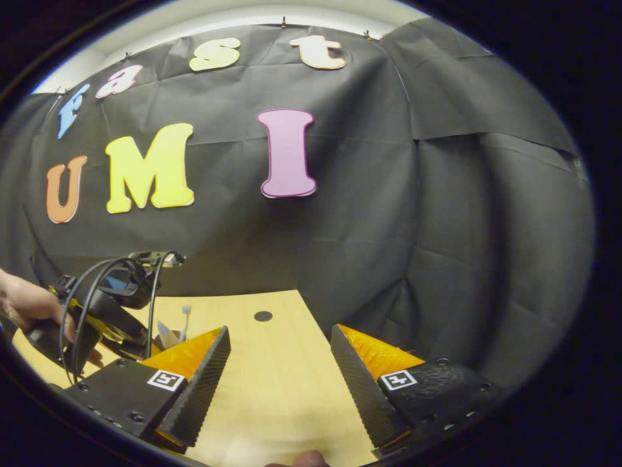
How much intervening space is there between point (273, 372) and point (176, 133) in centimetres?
78.9

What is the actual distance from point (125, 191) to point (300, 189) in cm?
57.4

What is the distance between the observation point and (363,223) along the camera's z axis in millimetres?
670

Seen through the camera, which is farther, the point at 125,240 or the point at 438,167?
the point at 438,167

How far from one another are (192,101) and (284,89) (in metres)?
0.32

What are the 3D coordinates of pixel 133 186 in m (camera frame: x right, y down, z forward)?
(-0.555, -0.179, 0.464)

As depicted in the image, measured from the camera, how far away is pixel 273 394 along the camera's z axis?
0.914 feet

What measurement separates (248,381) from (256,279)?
15.31 inches

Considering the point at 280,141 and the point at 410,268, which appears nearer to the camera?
the point at 280,141

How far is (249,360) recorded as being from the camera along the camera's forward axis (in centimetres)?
36.5

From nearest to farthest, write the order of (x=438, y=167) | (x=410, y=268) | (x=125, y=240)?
(x=125, y=240) → (x=438, y=167) → (x=410, y=268)

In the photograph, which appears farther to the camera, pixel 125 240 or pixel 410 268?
pixel 410 268

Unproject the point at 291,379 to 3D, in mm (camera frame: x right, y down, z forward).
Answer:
(-28, 336, 323)

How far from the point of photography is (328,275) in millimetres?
695

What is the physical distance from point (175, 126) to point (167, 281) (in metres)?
0.59

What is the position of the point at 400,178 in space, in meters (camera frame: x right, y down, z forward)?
(0.313, -0.216, 0.653)

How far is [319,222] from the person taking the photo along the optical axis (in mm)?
643

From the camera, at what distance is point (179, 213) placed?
530mm

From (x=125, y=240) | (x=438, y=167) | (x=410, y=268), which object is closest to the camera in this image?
(x=125, y=240)

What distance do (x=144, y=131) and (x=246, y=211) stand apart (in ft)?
1.63

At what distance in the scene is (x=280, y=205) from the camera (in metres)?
0.60

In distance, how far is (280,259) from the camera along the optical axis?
25.55 inches

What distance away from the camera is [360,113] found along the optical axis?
0.59 meters
